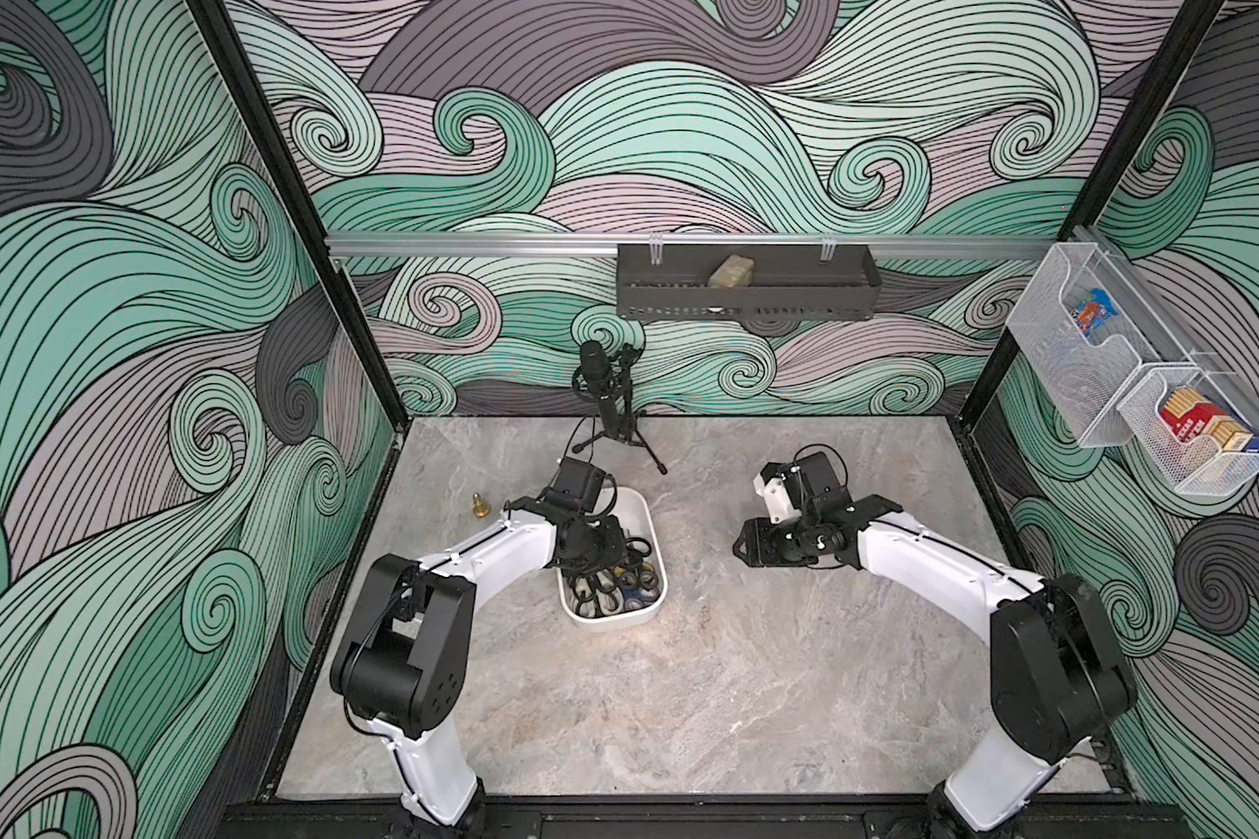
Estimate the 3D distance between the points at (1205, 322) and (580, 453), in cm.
95.0
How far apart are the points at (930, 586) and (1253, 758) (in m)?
0.491
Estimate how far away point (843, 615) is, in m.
0.954
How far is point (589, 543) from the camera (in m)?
0.811
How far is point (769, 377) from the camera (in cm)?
121.5
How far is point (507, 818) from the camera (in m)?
0.761
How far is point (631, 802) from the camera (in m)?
0.794
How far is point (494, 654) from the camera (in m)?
0.917
